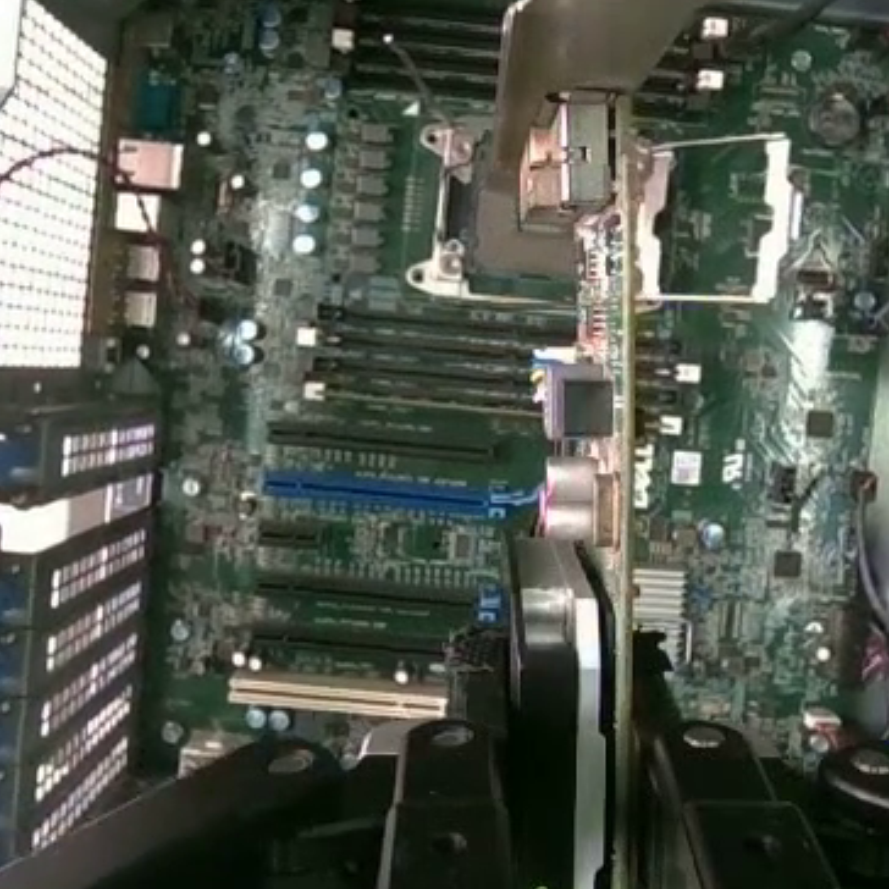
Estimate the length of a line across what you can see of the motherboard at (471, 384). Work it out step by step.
True size ≈ 29.4 cm
Edge pixels: (146, 364), (870, 409)
Size in the image = √((870 − 146)² + (409 − 364)²) = 725 px
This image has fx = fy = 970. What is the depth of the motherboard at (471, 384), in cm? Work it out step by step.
Depth = focal length × true size ÷ size in the image = 970 × 29.4 ÷ 725 = 39.3 cm
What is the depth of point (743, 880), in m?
0.08
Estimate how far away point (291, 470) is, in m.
0.38
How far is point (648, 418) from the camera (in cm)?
38.1
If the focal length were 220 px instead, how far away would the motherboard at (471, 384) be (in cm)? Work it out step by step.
Depth = focal length × true size ÷ size in the image = 220 × 29.4 ÷ 725 = 8.9 cm
